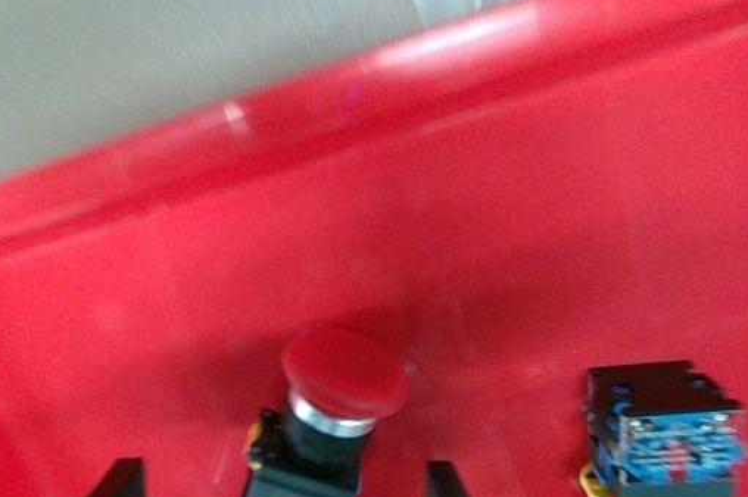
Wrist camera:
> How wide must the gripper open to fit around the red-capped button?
That'd be about 38 millimetres.
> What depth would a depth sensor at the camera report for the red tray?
The depth is 165 millimetres.
